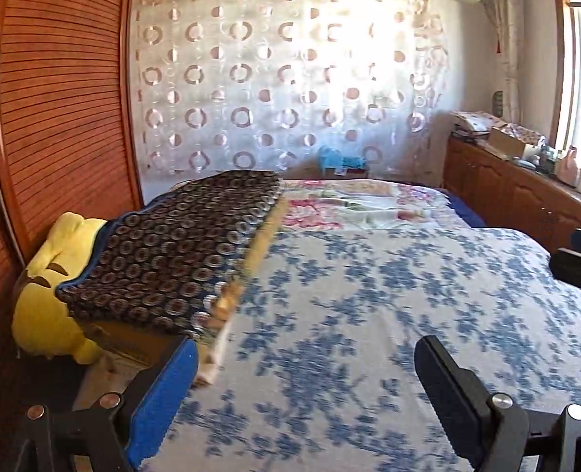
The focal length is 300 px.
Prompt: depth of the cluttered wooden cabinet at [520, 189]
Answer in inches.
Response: 52.3

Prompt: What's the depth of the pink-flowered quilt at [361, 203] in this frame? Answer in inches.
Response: 47.1

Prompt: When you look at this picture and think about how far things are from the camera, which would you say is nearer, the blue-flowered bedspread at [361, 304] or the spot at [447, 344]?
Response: spot at [447, 344]

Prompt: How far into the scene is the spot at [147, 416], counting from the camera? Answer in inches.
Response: 2.5

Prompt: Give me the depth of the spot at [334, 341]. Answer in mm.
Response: 271

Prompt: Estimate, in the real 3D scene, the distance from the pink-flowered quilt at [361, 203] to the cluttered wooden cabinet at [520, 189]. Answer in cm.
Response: 104.7

